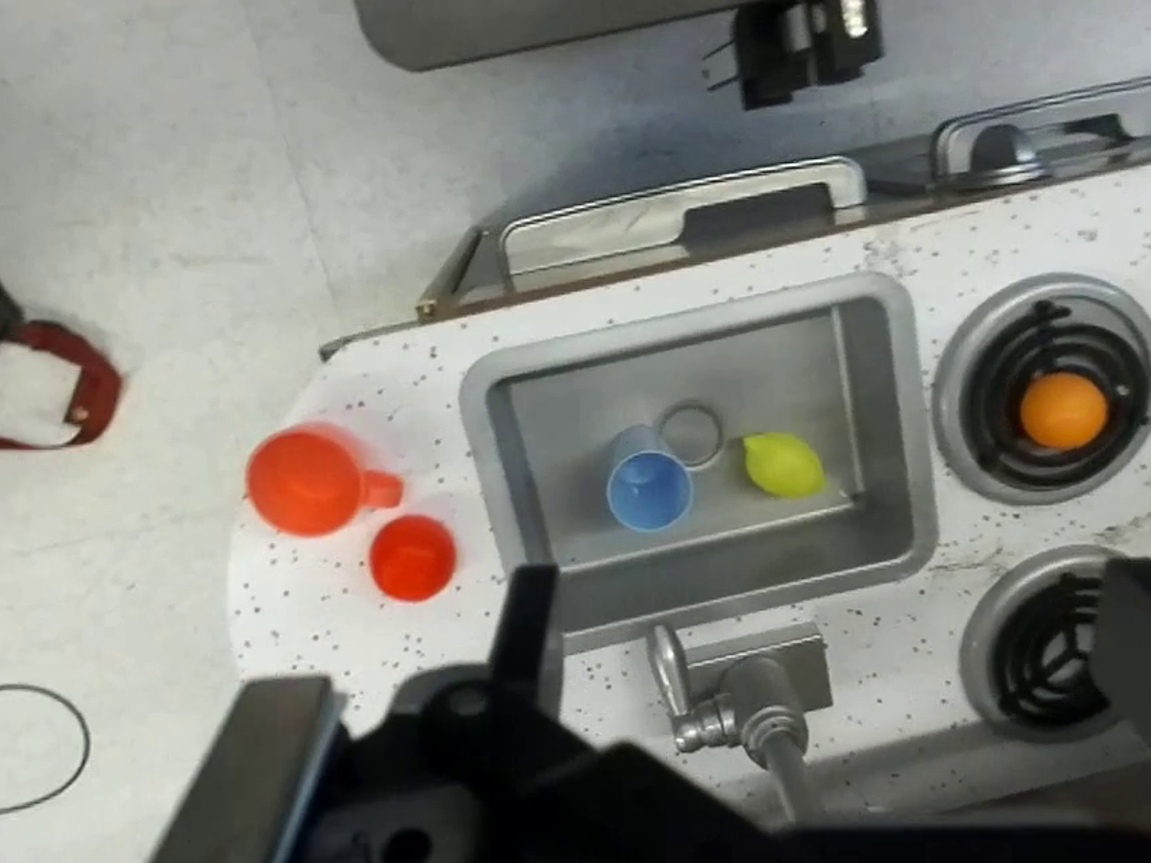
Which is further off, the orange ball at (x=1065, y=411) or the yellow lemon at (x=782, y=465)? yellow lemon
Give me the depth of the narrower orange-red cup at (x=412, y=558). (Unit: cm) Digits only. 52.7
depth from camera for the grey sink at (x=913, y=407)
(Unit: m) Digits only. 0.551
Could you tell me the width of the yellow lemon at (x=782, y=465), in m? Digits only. 0.046
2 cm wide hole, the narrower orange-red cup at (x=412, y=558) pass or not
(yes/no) no
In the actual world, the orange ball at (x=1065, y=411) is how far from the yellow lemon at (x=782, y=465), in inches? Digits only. 6.3
